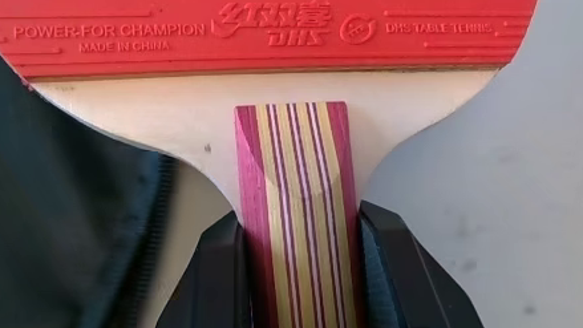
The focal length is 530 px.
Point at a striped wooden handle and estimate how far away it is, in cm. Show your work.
Position in the image: (294, 148)
Opposite edges: (252, 261), (359, 251)
Span in pixels = √((359 - 252)² + (261 - 251)²) = 107 px
True span ≈ 2.4 cm
Distance from the camera = focal length × true span / span in pixels = 530 × 2.4 / 107 = 11.9 cm
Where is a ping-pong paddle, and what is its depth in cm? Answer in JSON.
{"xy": [296, 8], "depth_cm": 11.9}
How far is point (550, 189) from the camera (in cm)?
20.4
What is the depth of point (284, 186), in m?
0.114
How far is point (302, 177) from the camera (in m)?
0.115
